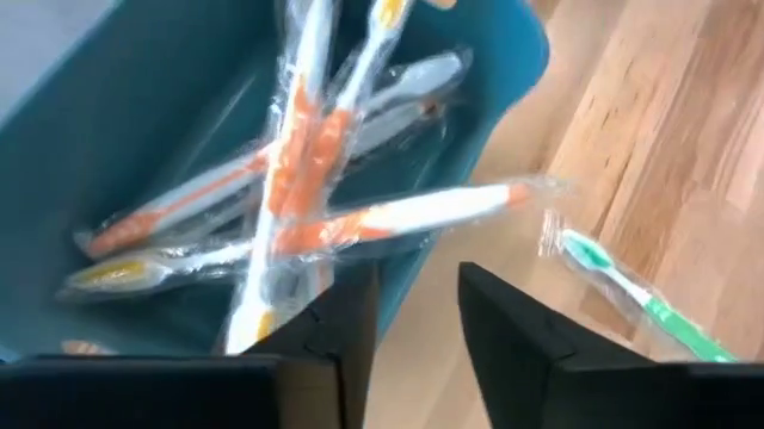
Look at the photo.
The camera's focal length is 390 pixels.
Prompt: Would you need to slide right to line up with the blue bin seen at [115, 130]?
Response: no

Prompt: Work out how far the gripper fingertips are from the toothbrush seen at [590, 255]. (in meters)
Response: The gap is 0.152 m.

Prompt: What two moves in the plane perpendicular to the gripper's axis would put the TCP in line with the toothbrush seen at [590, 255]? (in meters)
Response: It's 0.106 m right and 0.039 m down in the gripper's frame.

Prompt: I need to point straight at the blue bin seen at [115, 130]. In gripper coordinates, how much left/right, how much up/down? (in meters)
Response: To line the gripper up with the blue bin seen at [115, 130] in its own frame, it should move 0.115 m left and 0.036 m up.

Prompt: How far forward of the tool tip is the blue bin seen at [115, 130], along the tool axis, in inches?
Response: Something like 2.2 in.

